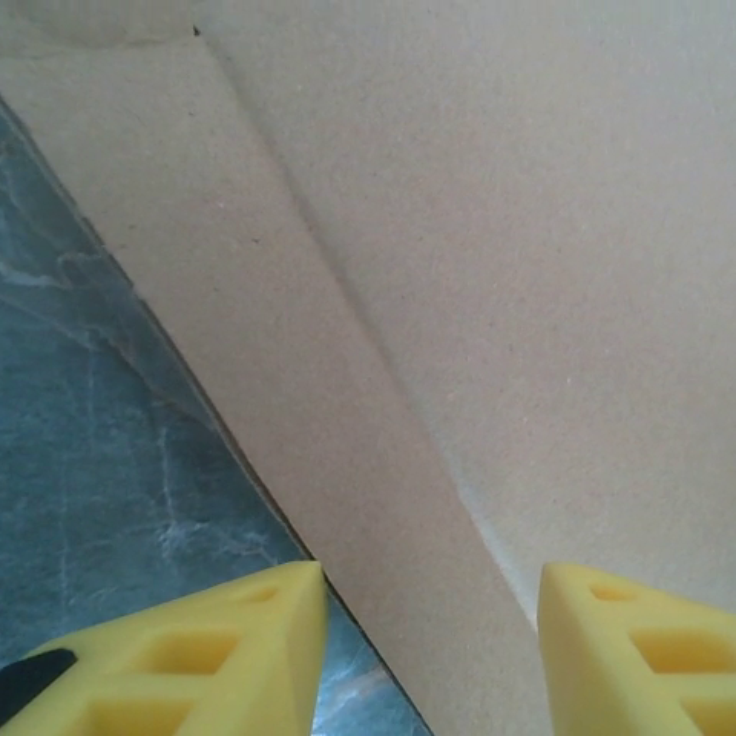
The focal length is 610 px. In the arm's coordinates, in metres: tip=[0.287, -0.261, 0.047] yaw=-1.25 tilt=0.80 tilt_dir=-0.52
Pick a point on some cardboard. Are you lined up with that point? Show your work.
Cardboard: at (586, 276)
Where the gripper would land, going straight down: (326, 547)
Gap right in the image ~ 0.080 m
Gap up in the image ~ 0.063 m
Image right, in the arm's axes = (cos(yaw), sin(yaw)) = (cos(-1.25), sin(-1.25)) = (0.315, -0.949)
Image up, in the arm's axes = (-sin(yaw), cos(yaw)) = (0.949, 0.315)
Move = gap right * image right + gap up * image up = 0.080 * (0.315, -0.949) + 0.063 * (0.949, 0.315) = (0.085, -0.056) m
Goal = tip + move = (0.287, -0.261) + (0.085, -0.056) = (0.372, -0.317) m
Distance to move = sqrt(0.085**2 + (-0.056)**2) = 0.102 m
Lined up (within 0.02 m)? 0.102 >= 0.02, so no
